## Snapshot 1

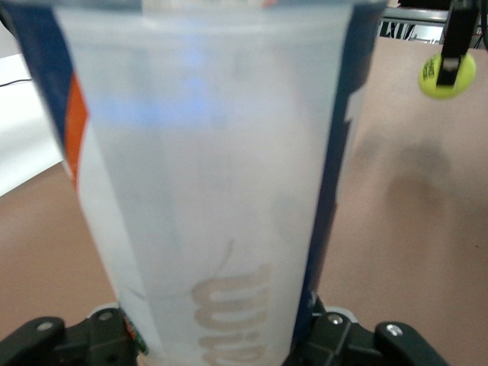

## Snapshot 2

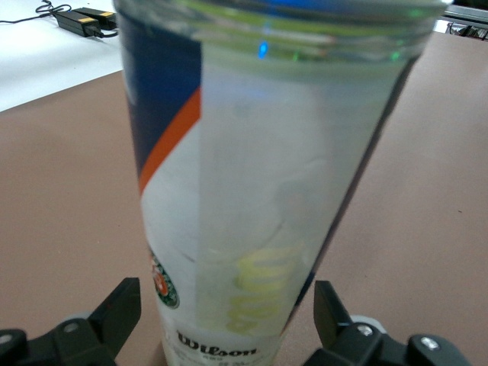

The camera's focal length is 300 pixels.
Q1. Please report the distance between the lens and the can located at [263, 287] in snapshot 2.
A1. 4.2 inches

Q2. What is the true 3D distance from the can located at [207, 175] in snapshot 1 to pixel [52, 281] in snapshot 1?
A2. 12.6 inches

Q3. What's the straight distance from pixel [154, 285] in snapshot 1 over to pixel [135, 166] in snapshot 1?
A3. 1.4 inches

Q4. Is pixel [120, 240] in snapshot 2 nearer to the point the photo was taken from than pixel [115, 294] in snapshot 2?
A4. no

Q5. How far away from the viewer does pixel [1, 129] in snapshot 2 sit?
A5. 14.4 inches

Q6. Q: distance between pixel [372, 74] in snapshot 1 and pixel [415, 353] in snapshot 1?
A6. 30.9 inches

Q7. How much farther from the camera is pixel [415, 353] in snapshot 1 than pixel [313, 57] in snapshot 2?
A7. 0.9 inches

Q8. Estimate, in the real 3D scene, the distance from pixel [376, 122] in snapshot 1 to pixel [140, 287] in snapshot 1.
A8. 22.3 inches

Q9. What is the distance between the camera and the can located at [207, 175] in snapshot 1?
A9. 2.2 inches

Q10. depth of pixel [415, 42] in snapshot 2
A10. 3.5 inches

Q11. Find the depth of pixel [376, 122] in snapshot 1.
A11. 21.7 inches

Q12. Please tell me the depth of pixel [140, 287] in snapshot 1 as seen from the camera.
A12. 3.0 inches

